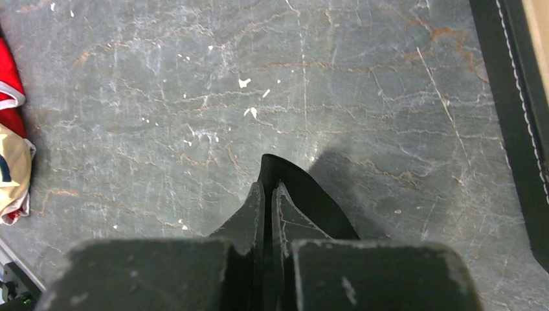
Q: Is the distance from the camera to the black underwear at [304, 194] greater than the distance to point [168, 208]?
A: nope
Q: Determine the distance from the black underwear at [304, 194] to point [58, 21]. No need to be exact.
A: 390 mm
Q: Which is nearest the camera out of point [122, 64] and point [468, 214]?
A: point [468, 214]
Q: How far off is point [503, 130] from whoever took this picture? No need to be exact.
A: 142 mm
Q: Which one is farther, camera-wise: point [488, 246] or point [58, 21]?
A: point [58, 21]
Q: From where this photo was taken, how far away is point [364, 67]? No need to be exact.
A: 176 mm
